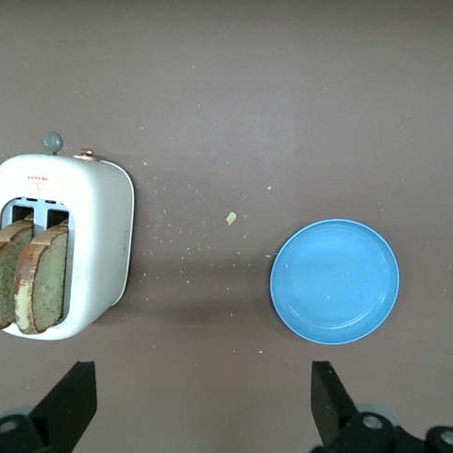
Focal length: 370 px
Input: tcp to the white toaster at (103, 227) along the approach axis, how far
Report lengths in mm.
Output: around 283 millimeters
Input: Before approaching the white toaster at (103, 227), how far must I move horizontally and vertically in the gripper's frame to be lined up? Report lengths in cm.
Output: left 14 centimeters; up 4 centimeters
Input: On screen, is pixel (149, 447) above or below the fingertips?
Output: below
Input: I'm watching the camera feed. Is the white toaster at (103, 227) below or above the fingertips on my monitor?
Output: above
